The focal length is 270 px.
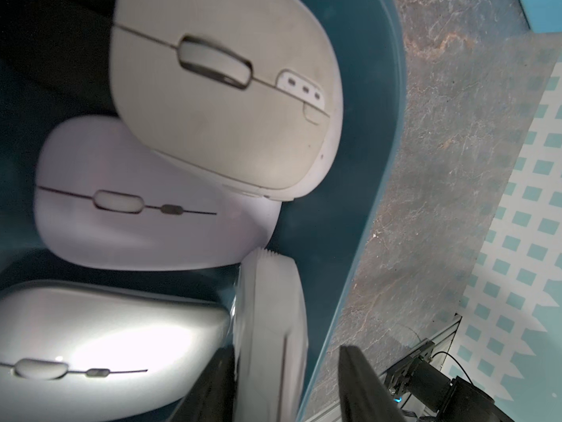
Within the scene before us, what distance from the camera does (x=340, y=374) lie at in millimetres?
93

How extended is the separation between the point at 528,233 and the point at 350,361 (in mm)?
785

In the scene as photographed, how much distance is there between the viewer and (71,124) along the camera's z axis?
91mm

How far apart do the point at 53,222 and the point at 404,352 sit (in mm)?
541

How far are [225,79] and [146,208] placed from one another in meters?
0.058

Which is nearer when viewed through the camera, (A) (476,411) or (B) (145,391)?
(B) (145,391)

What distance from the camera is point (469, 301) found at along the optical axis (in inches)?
27.70

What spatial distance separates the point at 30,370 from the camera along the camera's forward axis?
0.323 feet

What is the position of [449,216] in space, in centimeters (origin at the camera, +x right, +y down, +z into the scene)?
(26.2, 0.9, 41.2)

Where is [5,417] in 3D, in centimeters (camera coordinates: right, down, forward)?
(-10.4, 7.3, 10.1)

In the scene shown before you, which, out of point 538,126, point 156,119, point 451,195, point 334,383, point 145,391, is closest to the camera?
point 156,119

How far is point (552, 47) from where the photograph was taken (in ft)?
1.666

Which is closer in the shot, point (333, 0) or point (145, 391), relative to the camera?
point (333, 0)

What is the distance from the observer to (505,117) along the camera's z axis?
1.468 feet

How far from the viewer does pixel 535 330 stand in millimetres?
604

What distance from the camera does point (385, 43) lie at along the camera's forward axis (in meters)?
0.109

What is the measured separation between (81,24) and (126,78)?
3.1 cm

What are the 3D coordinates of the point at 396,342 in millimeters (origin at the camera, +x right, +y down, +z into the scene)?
(185, 197, 424)

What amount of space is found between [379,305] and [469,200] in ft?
0.859

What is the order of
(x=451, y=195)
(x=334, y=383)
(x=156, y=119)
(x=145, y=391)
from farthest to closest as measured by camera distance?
(x=451, y=195)
(x=334, y=383)
(x=145, y=391)
(x=156, y=119)

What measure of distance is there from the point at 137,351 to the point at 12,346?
4.2 cm

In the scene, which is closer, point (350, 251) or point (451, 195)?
point (350, 251)

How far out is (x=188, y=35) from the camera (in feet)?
0.233
